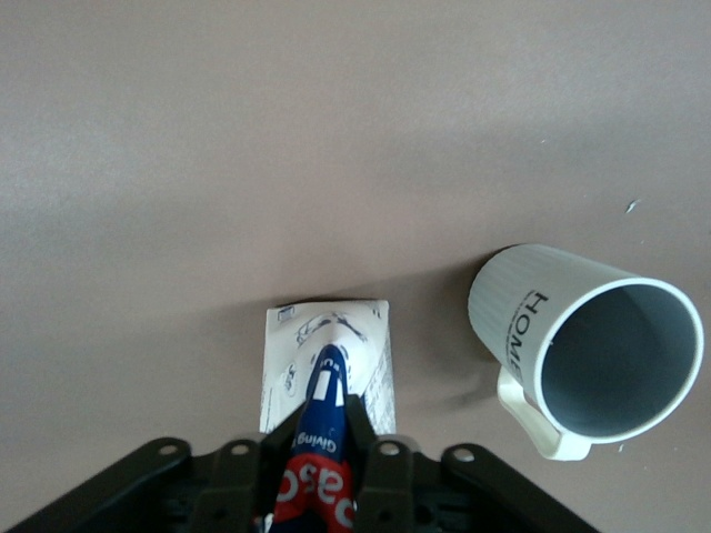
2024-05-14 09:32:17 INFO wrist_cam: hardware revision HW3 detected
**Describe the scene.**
A white mug with dark lettering lies on its side on a plain greyish-beige surface. To its left is a small white box-like item with dark line drawings, and in front of that a blue and red object with white lettering is between the black gripper's fingers.

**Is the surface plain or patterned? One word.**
Plain

**Find the distance between the cup @ (588, 348) and the spot @ (327, 382). Reply in plain English.**
The cup @ (588, 348) and the spot @ (327, 382) are 19.5 cm apart.

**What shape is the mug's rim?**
Round, like a circle

**Please tell me the depth of the spot @ (327, 382) as seen from the camera. Reply in plain English.**
Along the camera's viewing axis, the spot @ (327, 382) is 14.2 cm out.

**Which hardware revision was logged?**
HW3

